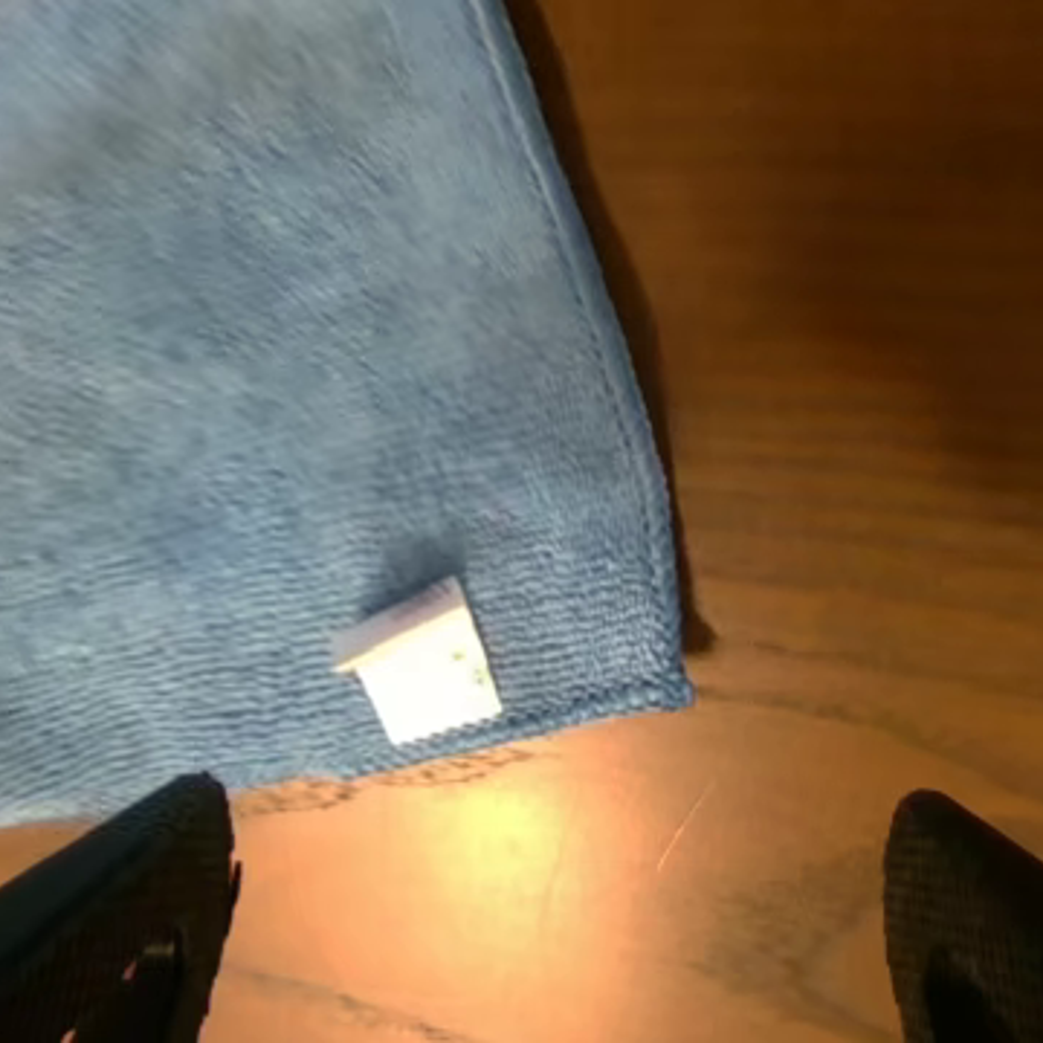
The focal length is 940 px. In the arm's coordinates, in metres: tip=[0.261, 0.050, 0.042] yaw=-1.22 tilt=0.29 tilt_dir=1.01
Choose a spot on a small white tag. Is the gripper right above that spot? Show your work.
Small white tag: pixel (412, 653)
Where the gripper would land: (621, 667)
Error right in the image ≈ -0.035 m
Error up in the image ≈ 0.000 m
Image right, in the arm's axes = (cos(yaw), sin(yaw)) = (cos(-1.22), sin(-1.22)) = (0.344, -0.939)
Image up, in the arm's axes = (-sin(yaw), cos(yaw)) = (0.939, 0.344)
Move = error right × image right + error up × image up = -0.035 × (0.344, -0.939) + 0.000 × (0.939, 0.344) = (-0.012, 0.033) m
New position = tip + move = (0.261, 0.050) + (-0.012, 0.033) = (0.249, 0.083) m
Distance to move = √((-0.012)² + 0.033²) = 0.035 m
Lined up (within 0.02 m)? 0.035 ≥ 0.02, so no
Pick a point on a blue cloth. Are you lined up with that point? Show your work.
Blue cloth: pixel (137, 363)
Where the gripper would land: (621, 667)
Error right in the image ≈ -0.082 m
Error up in the image ≈ 0.047 m
Image right, in the arm's axes = (cos(yaw), sin(yaw)) = (cos(-1.22), sin(-1.22)) = (0.344, -0.939)
Image up, in the arm's axes = (-sin(yaw), cos(yaw)) = (0.939, 0.344)
Move = error right × image right + error up × image up = -0.082 × (0.344, -0.939) + 0.047 × (0.939, 0.344) = (0.016, 0.093) m
New position = tip + move = (0.261, 0.050) + (0.016, 0.093) = (0.277, 0.143) m
Distance to move = √(0.016² + 0.093²) = 0.094 m
Lined up (within 0.02 m)? 0.094 ≥ 0.02, so no
